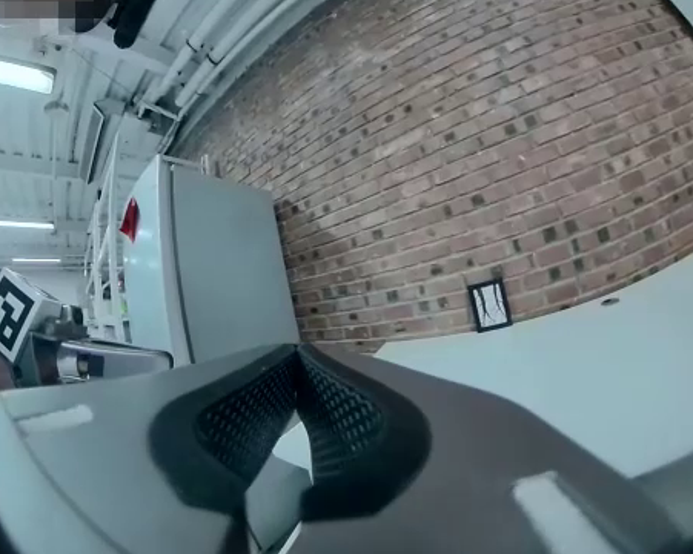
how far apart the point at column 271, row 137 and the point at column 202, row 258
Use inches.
About 32.5in.
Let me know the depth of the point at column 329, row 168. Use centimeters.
Roughly 93.6cm from the viewpoint.
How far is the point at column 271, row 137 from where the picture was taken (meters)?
1.065m.
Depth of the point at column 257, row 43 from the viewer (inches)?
About 38.5in.
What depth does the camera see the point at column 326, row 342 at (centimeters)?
I'd estimate 104.8cm.
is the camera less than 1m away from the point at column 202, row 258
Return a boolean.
true
